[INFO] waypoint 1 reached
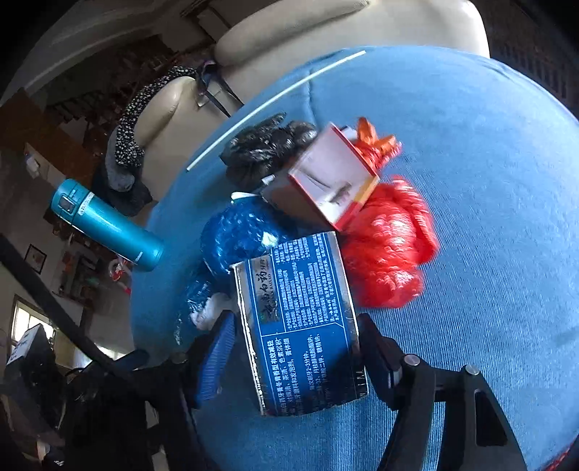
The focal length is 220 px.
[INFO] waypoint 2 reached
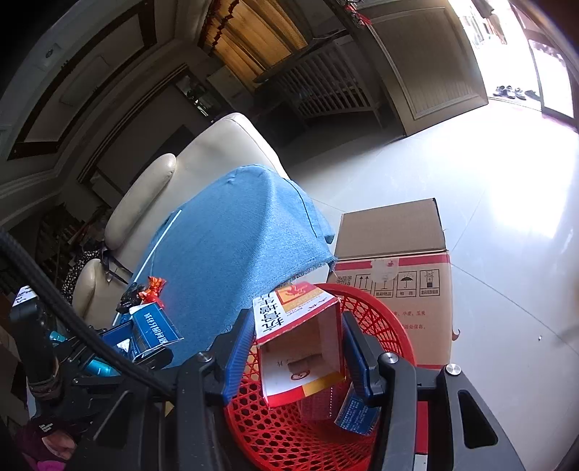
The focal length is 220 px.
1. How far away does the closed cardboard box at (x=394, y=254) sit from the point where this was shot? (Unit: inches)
15.5
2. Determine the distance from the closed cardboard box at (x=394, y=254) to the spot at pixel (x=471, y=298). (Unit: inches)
18.6
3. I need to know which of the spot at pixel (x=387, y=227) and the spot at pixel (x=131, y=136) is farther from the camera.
spot at pixel (x=131, y=136)
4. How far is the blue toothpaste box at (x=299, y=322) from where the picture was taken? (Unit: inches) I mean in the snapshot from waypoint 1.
3.8
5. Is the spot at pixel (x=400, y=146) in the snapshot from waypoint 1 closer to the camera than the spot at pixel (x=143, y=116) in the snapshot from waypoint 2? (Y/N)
Y.
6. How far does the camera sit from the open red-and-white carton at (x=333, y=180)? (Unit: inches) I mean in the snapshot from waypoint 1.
4.6
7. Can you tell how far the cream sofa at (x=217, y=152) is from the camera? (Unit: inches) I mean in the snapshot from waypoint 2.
33.7
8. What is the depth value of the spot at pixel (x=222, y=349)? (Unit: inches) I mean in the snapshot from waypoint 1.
3.4
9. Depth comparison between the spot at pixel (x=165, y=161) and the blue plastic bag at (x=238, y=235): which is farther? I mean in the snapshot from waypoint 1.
spot at pixel (x=165, y=161)
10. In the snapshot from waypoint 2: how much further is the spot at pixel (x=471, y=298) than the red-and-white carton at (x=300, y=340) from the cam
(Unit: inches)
18.1
